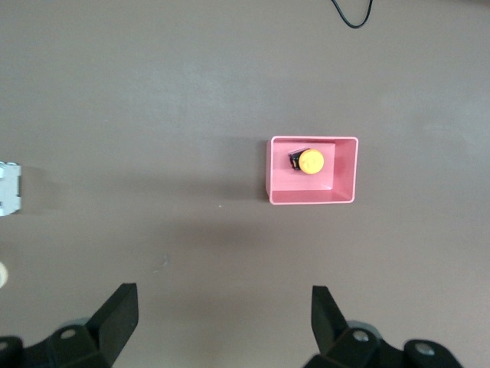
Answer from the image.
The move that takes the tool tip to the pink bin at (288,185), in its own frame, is 90 mm right, 14 mm up and 386 mm forward.
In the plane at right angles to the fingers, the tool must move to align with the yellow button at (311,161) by 114 mm right and 62 mm up.
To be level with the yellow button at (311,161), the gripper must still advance 304 mm.
